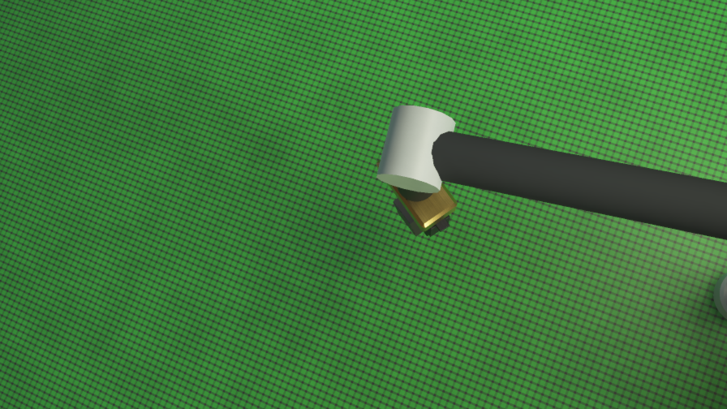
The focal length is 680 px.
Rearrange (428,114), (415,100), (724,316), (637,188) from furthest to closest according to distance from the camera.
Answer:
(415,100), (724,316), (428,114), (637,188)

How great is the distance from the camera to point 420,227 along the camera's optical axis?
2.484 feet

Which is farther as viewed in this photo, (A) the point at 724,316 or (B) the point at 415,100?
(B) the point at 415,100

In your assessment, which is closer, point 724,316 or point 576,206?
point 576,206

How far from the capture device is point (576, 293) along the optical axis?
1.000 m

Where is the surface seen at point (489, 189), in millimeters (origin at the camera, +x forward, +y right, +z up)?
(599, 111, 13)

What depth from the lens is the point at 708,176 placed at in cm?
99.8

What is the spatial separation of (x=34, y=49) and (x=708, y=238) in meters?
1.179

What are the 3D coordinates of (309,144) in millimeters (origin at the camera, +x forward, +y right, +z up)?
(1117, -88, 98)

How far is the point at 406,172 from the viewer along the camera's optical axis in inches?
23.36

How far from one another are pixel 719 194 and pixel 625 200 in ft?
0.225

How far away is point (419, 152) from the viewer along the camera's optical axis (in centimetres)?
59.6

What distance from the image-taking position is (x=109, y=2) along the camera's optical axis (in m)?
1.236

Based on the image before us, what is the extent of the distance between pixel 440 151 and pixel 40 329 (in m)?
0.854

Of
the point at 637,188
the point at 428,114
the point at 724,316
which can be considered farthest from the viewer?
the point at 724,316

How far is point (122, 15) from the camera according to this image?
4.023ft

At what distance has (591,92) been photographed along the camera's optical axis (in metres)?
1.051

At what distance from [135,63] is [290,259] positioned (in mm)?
457

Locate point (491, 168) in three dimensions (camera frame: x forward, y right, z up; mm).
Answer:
(583, 109, 31)

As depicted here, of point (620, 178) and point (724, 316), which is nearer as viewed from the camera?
point (620, 178)

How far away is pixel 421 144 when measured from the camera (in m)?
0.597

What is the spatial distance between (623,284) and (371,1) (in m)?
0.606

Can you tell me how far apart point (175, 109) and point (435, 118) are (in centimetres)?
69.5
